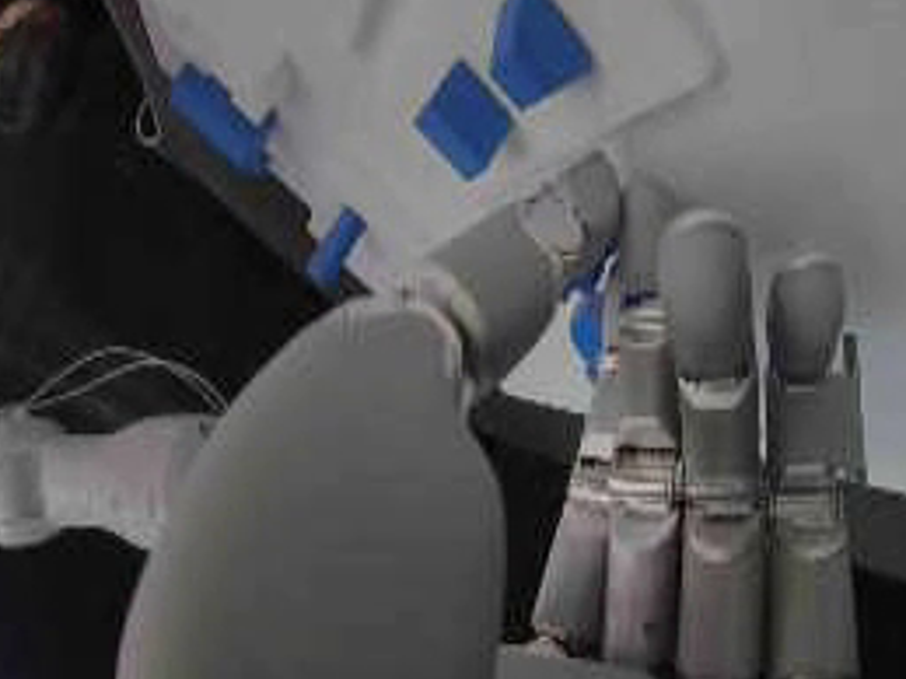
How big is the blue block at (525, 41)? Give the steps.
Real size ~ 1.7 cm
Endpoints: (501, 9), (557, 84)
Size in the image = sqrt((557 - 501)**2 + (84 - 9)**2) = 94 px
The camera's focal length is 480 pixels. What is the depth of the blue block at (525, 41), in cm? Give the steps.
Distance = focal length * real size / size in the image = 480 * 1.7 / 94 = 8.7 cm
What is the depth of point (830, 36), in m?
0.067
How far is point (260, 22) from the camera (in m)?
0.157
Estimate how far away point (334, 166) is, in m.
0.245
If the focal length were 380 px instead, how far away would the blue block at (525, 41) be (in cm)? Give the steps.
Distance = focal length * real size / size in the image = 380 * 1.7 / 94 = 6.9 cm
